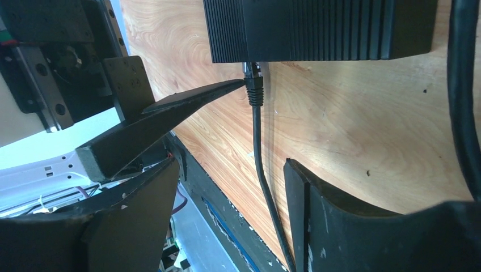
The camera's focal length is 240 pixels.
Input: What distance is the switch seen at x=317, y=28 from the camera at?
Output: 10.4 cm
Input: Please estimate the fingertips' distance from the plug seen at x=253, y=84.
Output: 6.1 cm
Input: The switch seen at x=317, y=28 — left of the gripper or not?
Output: No
